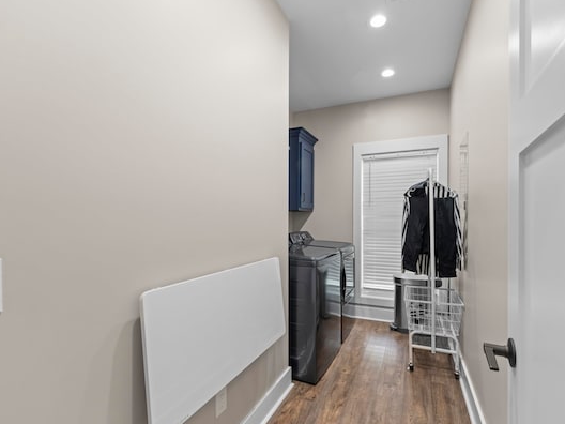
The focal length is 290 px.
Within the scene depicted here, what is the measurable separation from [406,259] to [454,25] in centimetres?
186

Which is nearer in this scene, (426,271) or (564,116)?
(564,116)

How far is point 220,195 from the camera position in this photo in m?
1.46

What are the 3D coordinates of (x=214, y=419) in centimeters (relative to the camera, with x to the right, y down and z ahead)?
(-32, 98, 137)

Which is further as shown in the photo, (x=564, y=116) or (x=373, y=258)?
(x=373, y=258)

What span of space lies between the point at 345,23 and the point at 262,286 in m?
1.99

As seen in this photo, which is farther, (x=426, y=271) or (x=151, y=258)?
(x=426, y=271)

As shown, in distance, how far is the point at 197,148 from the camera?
1302mm

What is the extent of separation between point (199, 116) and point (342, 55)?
5.99 ft

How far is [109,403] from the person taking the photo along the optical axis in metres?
0.94

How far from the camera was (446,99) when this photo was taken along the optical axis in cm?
311

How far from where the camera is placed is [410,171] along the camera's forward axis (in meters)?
3.32

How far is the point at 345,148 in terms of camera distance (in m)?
3.61

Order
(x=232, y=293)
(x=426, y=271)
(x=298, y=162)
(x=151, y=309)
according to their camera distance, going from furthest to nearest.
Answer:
(x=298, y=162) → (x=426, y=271) → (x=232, y=293) → (x=151, y=309)

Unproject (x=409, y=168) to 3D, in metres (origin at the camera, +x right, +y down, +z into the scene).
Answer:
(1.51, -0.51, 3.33)

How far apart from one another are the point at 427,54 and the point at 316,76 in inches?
41.1

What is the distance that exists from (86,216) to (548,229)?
115 cm

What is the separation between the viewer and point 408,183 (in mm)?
3332

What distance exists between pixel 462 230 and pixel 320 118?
7.47ft

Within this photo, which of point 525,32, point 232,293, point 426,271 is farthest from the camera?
point 426,271

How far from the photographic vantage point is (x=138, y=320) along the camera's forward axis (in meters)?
1.04

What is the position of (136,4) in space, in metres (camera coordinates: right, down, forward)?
(-0.50, -0.71, 1.03)

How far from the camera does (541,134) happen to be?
21.5 inches
